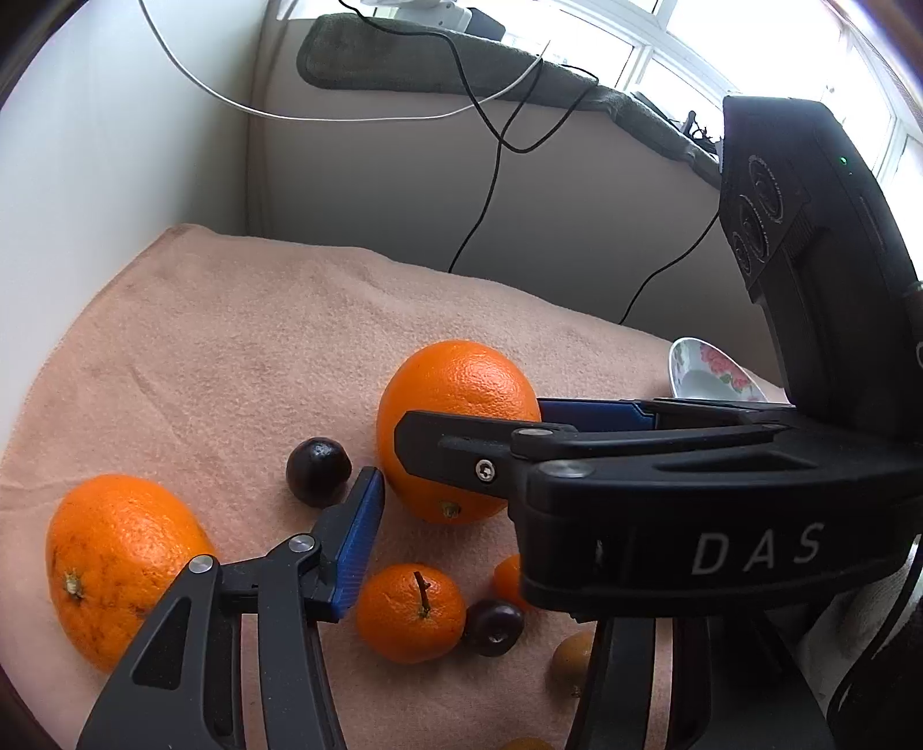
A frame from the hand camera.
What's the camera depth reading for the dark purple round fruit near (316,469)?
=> 0.120 meters.
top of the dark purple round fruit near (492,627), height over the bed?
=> 0.018 meters.
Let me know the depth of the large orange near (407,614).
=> 0.091 meters.
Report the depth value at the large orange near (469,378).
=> 0.117 meters.
